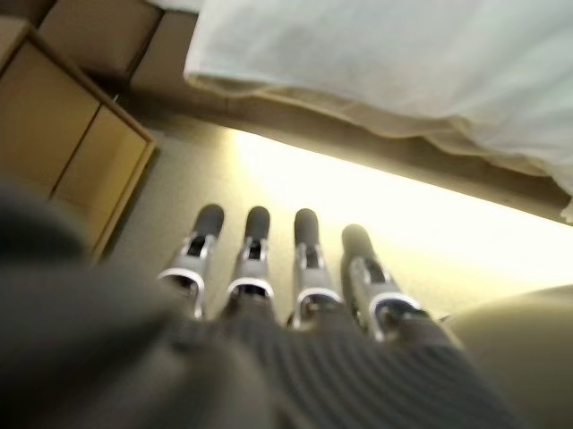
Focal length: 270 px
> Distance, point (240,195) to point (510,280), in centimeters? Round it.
62
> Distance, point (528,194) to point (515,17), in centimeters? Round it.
32
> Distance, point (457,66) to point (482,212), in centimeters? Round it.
43
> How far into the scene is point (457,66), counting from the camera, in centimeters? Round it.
28
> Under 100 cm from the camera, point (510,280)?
yes
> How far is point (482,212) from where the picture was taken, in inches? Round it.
23
